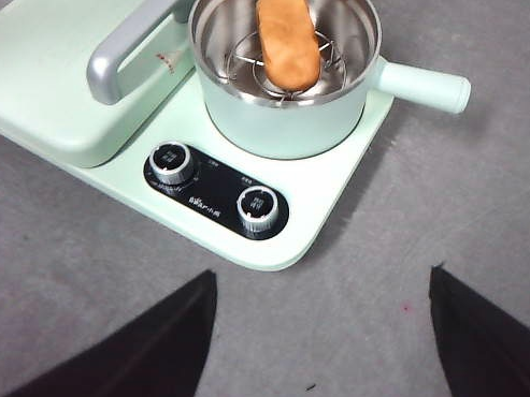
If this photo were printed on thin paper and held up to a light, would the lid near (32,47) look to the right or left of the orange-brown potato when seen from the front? left
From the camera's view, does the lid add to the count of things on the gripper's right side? no
